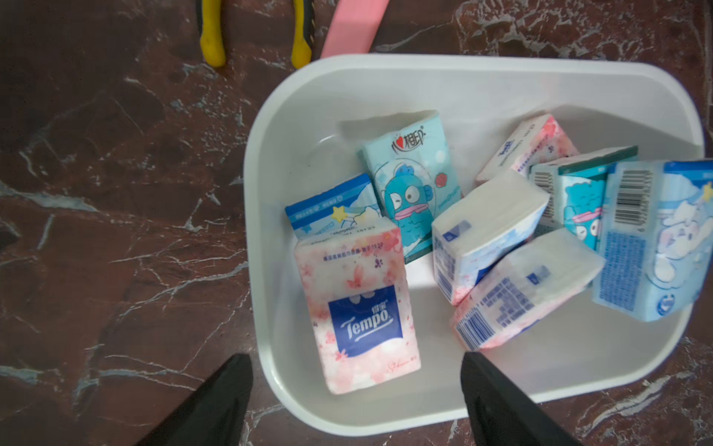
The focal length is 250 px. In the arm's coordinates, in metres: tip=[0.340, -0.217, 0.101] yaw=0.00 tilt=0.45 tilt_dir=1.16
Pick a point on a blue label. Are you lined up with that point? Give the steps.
Blue label: at (367, 321)
Where the gripper would land: (345, 327)
Error right in the image ≈ 0.011 m
Error up in the image ≈ 0.002 m
Image right, in the arm's axes = (cos(yaw), sin(yaw)) = (cos(0.00), sin(0.00)) = (1.000, 0.000)
Image up, in the arm's axes = (-sin(yaw), cos(yaw)) = (0.000, 1.000)
Move = error right * image right + error up * image up = 0.011 * (1.000, 0.000) + 0.002 * (0.000, 1.000) = (0.011, 0.002) m
Target = tip + move = (0.340, -0.217) + (0.011, 0.002) = (0.351, -0.215) m
Distance to move = sqrt(0.011^2 + 0.002^2) = 0.011 m
Lined up (within 0.02 m)? 0.011 < 0.02, so yes
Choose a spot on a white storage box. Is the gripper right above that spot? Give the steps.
White storage box: at (612, 103)
Where the gripper would land: (345, 327)
Error right in the image ≈ 0.163 m
Error up in the image ≈ 0.113 m
Image right, in the arm's axes = (cos(yaw), sin(yaw)) = (cos(0.00), sin(0.00)) = (1.000, 0.000)
Image up, in the arm's axes = (-sin(yaw), cos(yaw)) = (0.000, 1.000)
Move = error right * image right + error up * image up = 0.163 * (1.000, 0.000) + 0.113 * (0.000, 1.000) = (0.163, 0.113) m
Target = tip + move = (0.340, -0.217) + (0.163, 0.113) = (0.503, -0.104) m
Distance to move = sqrt(0.163^2 + 0.113^2) = 0.198 m
Lined up (within 0.02 m)? 0.198 >= 0.02, so no
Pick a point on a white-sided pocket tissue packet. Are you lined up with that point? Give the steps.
White-sided pocket tissue packet: at (548, 270)
Where the gripper would land: (345, 327)
Error right in the image ≈ 0.097 m
Error up in the image ≈ 0.026 m
Image right, in the arm's axes = (cos(yaw), sin(yaw)) = (cos(0.00), sin(0.00)) = (1.000, 0.000)
Image up, in the arm's axes = (-sin(yaw), cos(yaw)) = (0.000, 1.000)
Move = error right * image right + error up * image up = 0.097 * (1.000, 0.000) + 0.026 * (0.000, 1.000) = (0.097, 0.026) m
Target = tip + move = (0.340, -0.217) + (0.097, 0.026) = (0.437, -0.191) m
Distance to move = sqrt(0.097^2 + 0.026^2) = 0.100 m
Lined up (within 0.02 m)? 0.100 >= 0.02, so no
